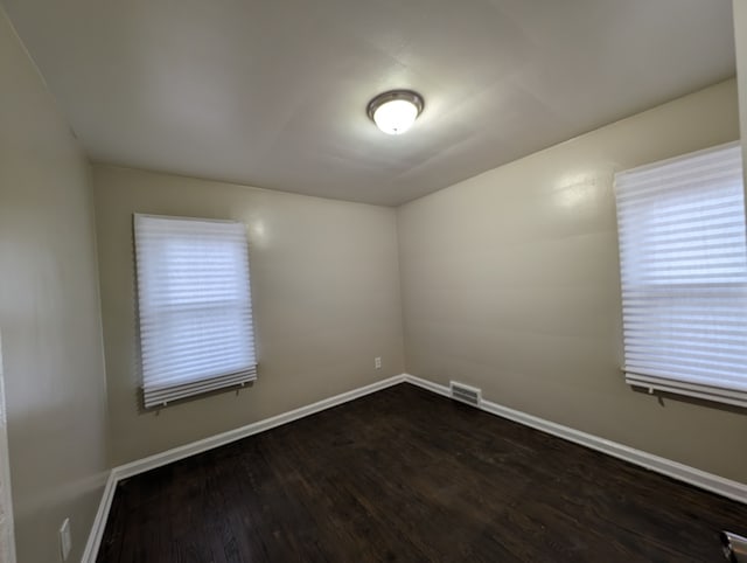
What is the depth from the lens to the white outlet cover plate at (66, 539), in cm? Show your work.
Edge pixels: (64, 519), (67, 560)
True size across the line of sight ≈ 17.9 cm
Size in pixels = √((67 - 64)² + (560 - 519)²) = 41 px
Focal length ≈ 290 px
Distance from the camera = focal length × true size / size in pixels = 290 × 17.9 / 41 = 126.6 cm
